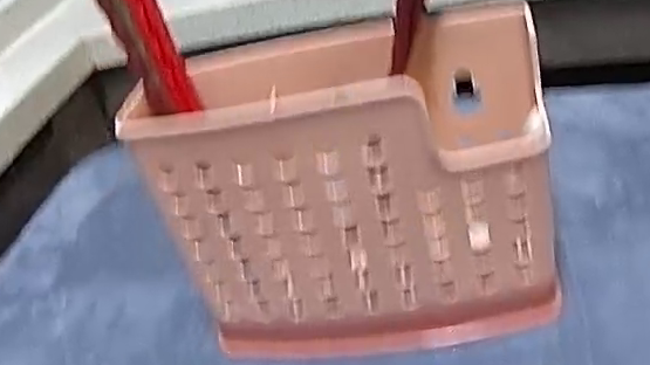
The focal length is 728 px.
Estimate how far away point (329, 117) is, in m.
0.287
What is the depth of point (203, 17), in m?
0.707
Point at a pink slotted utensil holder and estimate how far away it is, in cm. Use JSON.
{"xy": [363, 224], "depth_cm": 32.3}
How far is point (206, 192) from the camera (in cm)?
32.2
